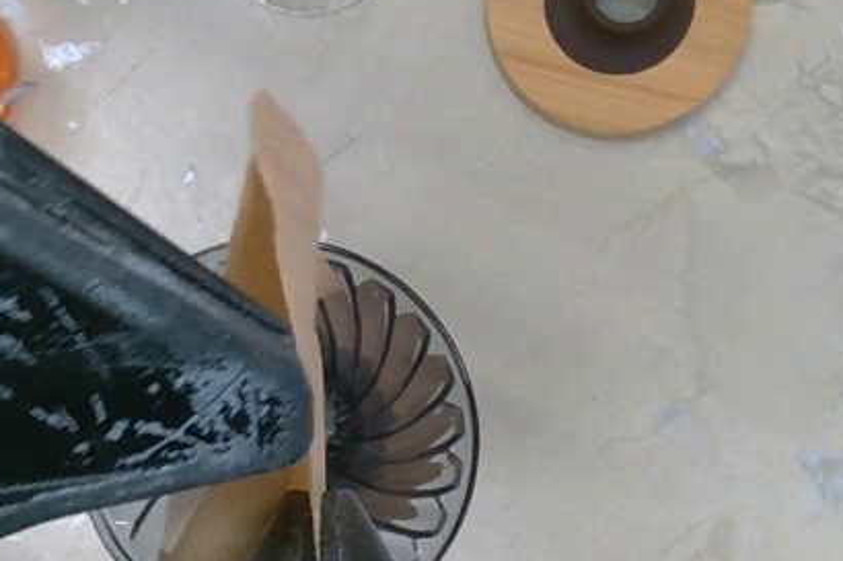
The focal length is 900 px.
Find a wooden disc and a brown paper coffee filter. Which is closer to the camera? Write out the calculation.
Wooden disc: pixel (605, 103), depth ≈ 41.0 cm
Brown paper coffee filter: pixel (218, 514), depth ≈ 14.0 cm
Compare the depths: 14.0 < 41.0
Answer: brown paper coffee filter
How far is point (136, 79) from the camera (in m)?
0.435
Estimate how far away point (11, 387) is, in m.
0.083
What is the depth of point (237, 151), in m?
0.435
